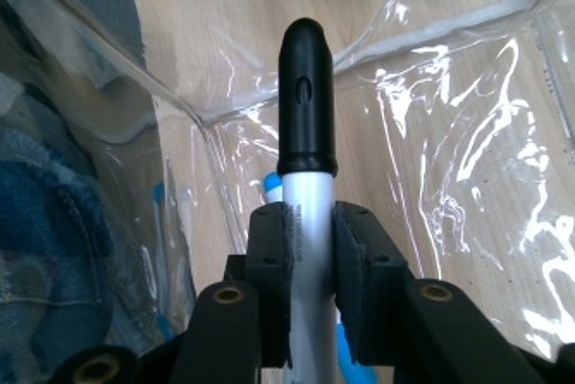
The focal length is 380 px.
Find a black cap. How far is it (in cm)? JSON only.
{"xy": [305, 59], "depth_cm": 11.7}
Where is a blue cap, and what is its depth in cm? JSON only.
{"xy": [271, 186], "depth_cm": 21.2}
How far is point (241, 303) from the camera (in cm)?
7.2
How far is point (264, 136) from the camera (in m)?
0.223
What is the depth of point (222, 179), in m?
0.226
